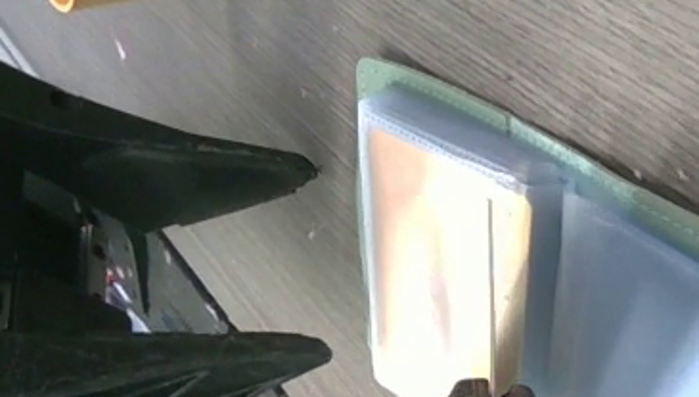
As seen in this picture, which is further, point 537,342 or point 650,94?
point 537,342

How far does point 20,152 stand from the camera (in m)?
0.28

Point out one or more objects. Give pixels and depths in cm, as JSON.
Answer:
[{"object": "thin credit card", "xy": [510, 280], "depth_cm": 19.1}]

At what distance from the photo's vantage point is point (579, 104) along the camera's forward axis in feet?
0.59

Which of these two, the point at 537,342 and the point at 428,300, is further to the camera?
the point at 428,300

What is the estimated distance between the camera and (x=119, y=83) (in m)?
0.48

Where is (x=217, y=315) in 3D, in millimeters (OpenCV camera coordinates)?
(-70, 64, 466)

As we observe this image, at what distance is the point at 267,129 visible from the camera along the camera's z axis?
332 millimetres

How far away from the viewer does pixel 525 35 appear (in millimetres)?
189

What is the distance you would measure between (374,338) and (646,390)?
0.333ft

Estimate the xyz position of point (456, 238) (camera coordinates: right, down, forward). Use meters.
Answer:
(0.027, 0.010, 0.203)

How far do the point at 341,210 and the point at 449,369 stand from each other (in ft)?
0.29

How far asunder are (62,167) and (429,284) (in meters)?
0.13

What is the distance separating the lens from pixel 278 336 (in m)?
0.26

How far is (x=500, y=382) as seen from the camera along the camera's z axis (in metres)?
0.20

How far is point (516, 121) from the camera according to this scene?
0.20m

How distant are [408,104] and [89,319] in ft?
0.45

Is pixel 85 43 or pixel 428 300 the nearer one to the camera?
pixel 428 300
